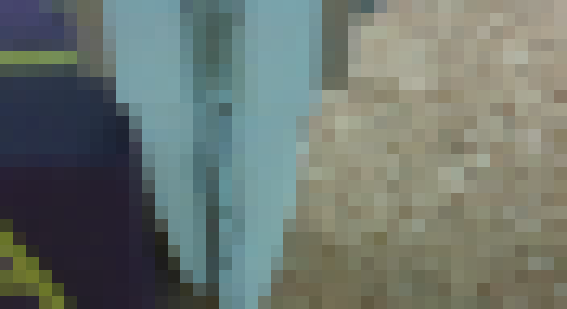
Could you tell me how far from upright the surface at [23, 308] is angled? roughly 60 degrees
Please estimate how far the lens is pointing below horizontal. roughly 47 degrees
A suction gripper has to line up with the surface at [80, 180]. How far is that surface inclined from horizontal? roughly 73 degrees
